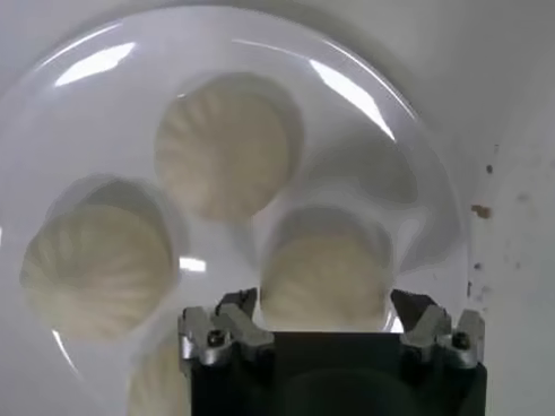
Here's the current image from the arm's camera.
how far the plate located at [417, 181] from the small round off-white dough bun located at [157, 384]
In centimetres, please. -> 20.3cm
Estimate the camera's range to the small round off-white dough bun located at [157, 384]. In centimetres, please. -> 22.8cm
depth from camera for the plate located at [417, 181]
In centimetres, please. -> 22.7cm
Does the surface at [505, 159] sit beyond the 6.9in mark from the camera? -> yes
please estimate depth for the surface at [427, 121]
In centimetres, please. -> 24.5cm
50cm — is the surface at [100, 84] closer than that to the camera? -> yes
